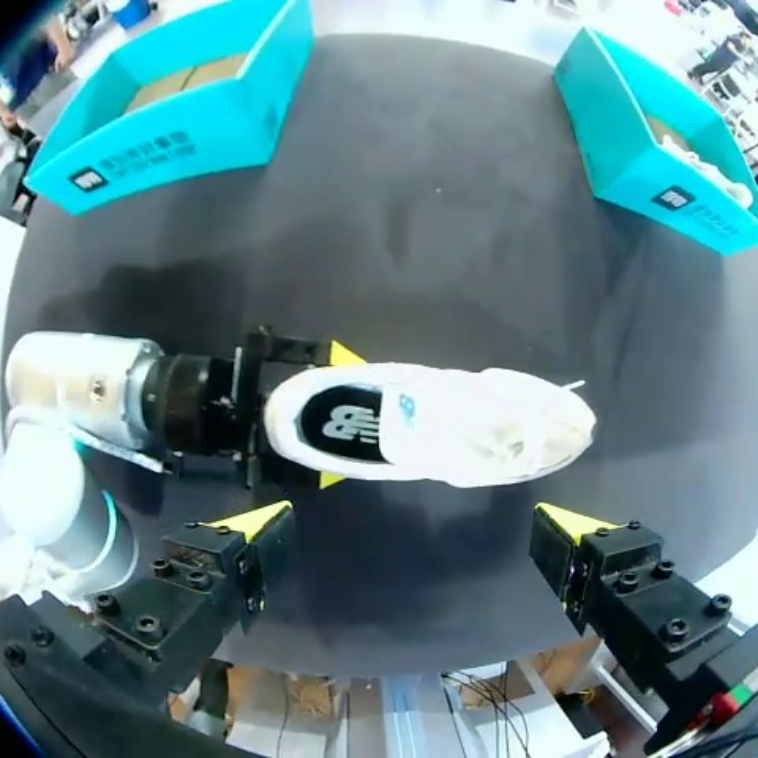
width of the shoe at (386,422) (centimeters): 8
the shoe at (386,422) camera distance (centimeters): 24
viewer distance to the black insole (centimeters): 27
